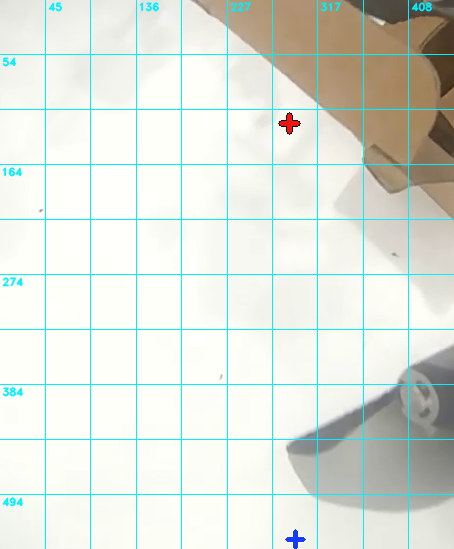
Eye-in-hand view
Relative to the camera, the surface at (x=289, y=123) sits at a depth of 26.4 cm.
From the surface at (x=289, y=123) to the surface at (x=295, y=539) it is 21.5 cm.
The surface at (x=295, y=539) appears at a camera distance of 23.9 cm.
